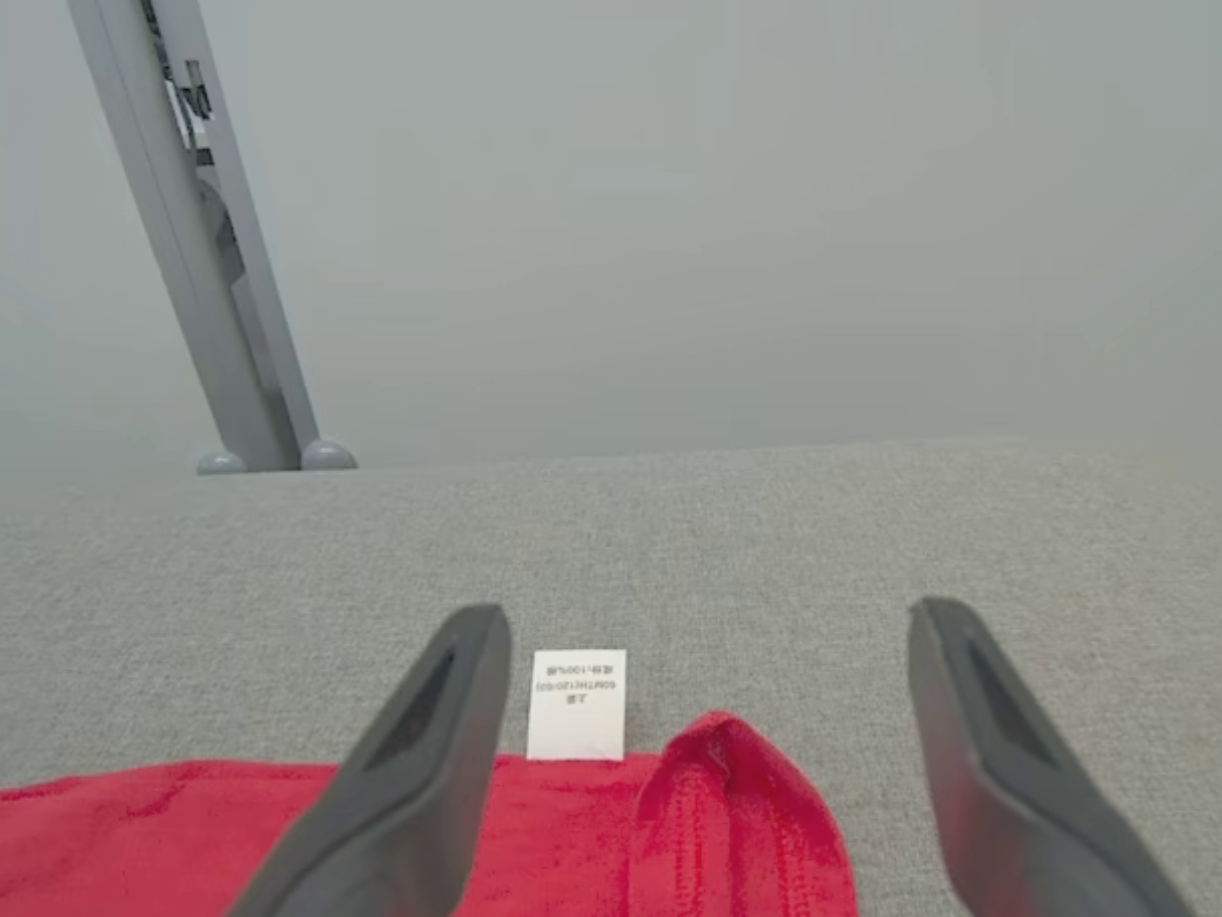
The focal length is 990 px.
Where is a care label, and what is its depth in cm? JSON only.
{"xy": [577, 680], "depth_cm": 26.1}
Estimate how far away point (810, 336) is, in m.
0.684
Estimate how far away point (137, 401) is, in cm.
71.0
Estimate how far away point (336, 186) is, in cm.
63.6
